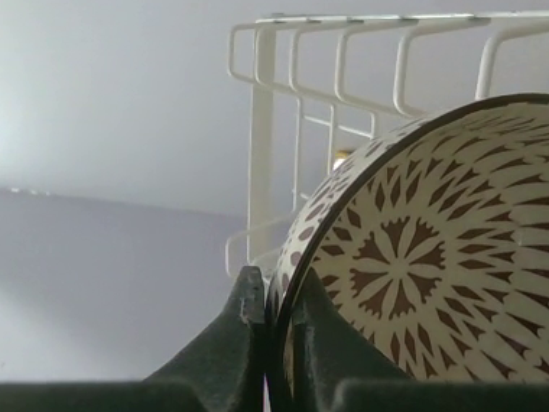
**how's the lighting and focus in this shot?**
dim and a bit soft, with a brighter patch on the left

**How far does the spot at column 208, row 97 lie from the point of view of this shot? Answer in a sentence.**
The depth is 580 millimeters.

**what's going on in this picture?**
a dark gripper is holding a cream bowl with a brown petal-like pattern by its rim, next to a white wire rack against a plain pale wall.

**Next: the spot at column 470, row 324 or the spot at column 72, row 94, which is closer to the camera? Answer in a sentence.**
It looks like the spot at column 470, row 324 is nearer.

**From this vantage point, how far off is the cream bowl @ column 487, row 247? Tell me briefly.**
About 169 millimeters from the camera.

